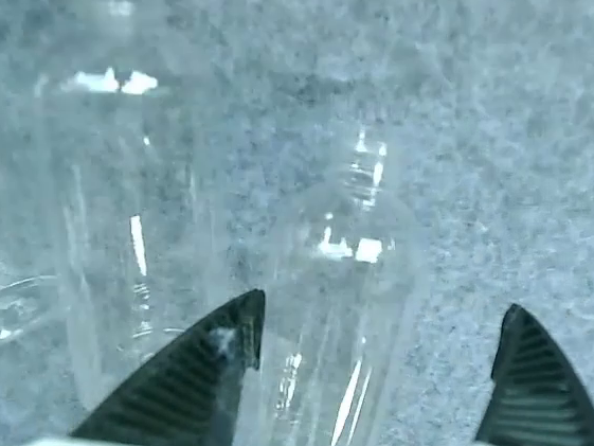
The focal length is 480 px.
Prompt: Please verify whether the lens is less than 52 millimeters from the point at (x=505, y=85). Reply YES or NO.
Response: NO

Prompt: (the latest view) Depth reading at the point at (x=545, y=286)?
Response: about 147 millimeters

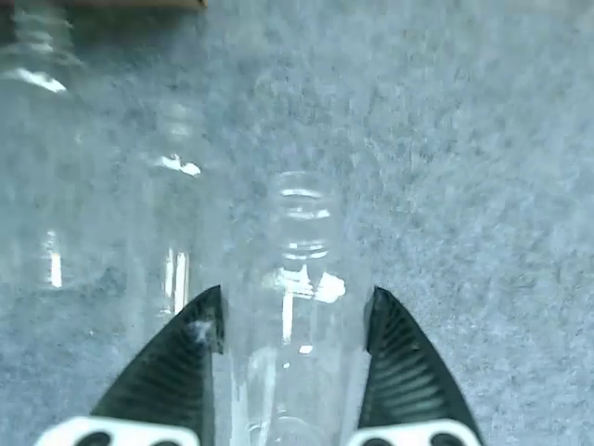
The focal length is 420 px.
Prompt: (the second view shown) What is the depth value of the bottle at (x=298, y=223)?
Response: about 211 millimeters

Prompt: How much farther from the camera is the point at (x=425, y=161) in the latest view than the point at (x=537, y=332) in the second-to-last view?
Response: 113 millimeters

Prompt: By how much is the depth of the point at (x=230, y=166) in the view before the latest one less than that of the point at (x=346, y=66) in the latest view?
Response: 62 millimeters

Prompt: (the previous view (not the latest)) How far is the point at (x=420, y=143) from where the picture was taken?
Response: about 132 millimeters

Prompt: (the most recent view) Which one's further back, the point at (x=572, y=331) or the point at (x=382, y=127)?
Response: the point at (x=572, y=331)

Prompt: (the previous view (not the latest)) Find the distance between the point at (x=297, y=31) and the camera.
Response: about 123 millimeters

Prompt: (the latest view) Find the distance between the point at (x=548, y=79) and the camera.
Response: about 211 millimeters

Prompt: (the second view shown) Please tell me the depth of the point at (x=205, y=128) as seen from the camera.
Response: about 202 millimeters

